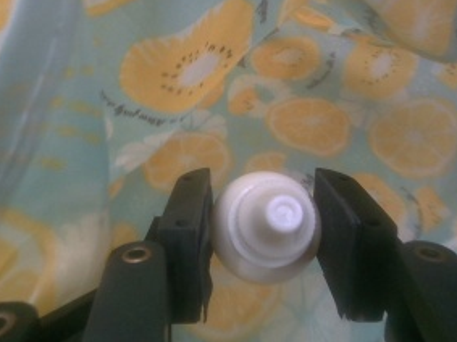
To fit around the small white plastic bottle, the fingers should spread 27 mm.
